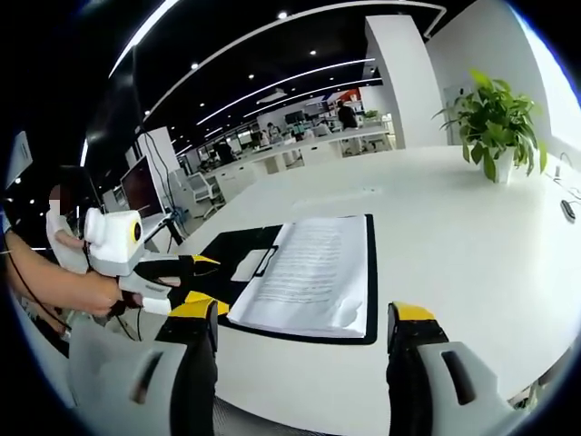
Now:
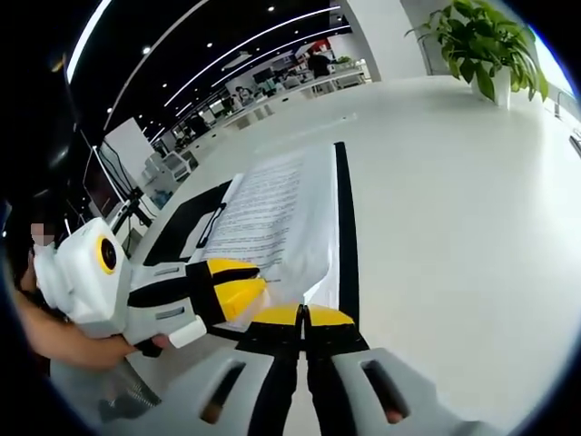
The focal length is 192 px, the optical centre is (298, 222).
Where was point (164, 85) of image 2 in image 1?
[201, 105]
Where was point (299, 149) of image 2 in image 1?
[336, 213]
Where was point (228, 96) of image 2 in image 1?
[257, 130]
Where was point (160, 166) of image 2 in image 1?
[182, 183]
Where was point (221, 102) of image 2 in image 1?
[249, 134]
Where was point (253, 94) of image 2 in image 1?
[281, 133]
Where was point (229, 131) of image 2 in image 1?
[257, 168]
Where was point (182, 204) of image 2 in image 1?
[221, 233]
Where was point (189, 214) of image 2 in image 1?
[234, 245]
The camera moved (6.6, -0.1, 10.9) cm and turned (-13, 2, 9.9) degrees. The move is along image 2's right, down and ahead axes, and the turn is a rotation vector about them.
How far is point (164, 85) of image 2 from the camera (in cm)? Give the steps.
Match in image 1: (201, 105)
Lens distortion: too large to triangulate
Depth by eye ≈ 285.6 cm
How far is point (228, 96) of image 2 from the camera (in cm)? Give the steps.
Match in image 1: (257, 130)
Lens distortion: too large to triangulate
Depth by eye ≈ 448.1 cm
